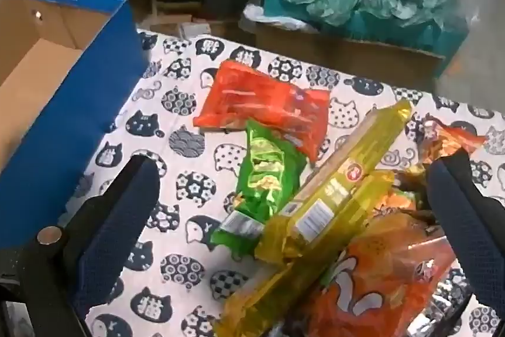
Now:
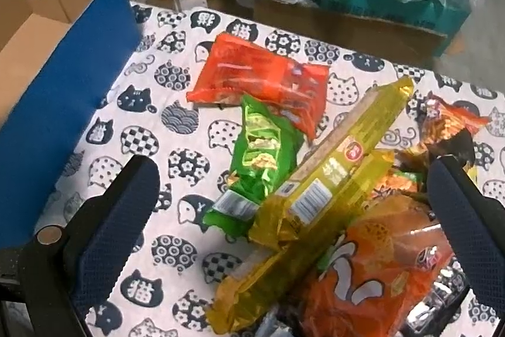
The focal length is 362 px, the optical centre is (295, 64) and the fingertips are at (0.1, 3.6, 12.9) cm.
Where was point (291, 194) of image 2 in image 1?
[295, 214]
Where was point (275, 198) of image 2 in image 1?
[280, 218]
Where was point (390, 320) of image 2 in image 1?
[390, 331]
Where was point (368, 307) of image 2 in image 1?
[369, 318]
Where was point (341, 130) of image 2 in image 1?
[342, 153]
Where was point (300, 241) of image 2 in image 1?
[304, 258]
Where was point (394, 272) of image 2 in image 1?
[393, 284]
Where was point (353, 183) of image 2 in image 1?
[354, 202]
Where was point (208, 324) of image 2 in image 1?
out of view
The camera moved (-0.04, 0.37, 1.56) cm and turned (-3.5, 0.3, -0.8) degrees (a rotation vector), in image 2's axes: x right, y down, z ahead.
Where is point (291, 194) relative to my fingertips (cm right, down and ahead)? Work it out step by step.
In image 1: (295, 214)
Lens distortion: small
Without the rotation = (295, 214) rotated by (3.5, -0.3, 0.8) degrees = (291, 189)
Parallax in y = 189 − 194 = -5 px, too small to triangulate
Depth ≈ 26.2 cm
Right of the camera ≈ -0.3 cm
Down from the camera ≈ 9.9 cm
Offset = (right, down, depth) − fingertips = (-0.3, 9.9, 26.2) − (0.1, 3.6, 12.9) = (-0.4, 6.3, 13.3) cm
Would the fingertips close on that exact spot? no
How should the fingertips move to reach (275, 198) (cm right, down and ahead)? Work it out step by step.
In image 1: (280, 218)
Lens distortion: too large to triangulate
Depth ≈ 26.7 cm
Right of the camera ≈ -1.5 cm
Down from the camera ≈ 10.5 cm
Offset = (right, down, depth) − fingertips = (-1.5, 10.5, 26.7) − (0.1, 3.6, 12.9) = (-1.6, 6.9, 13.8) cm
Would the fingertips close on that exact spot? no
